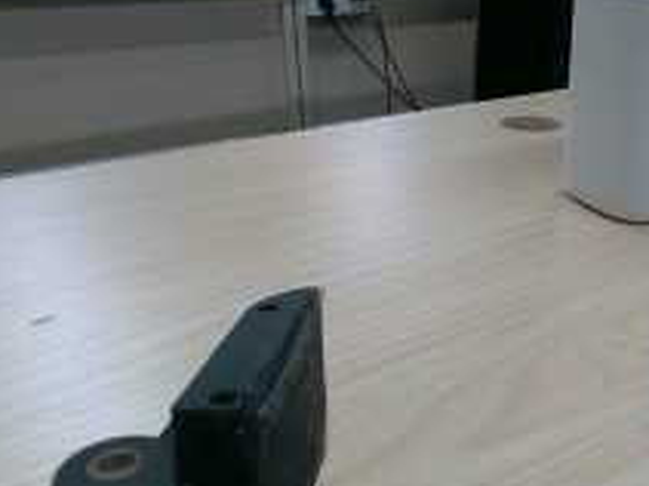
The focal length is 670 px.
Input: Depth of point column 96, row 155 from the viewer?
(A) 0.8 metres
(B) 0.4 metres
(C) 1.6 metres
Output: C
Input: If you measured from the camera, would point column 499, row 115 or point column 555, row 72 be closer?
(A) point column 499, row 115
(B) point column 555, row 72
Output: A
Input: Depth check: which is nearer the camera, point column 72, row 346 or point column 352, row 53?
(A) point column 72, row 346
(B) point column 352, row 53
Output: A
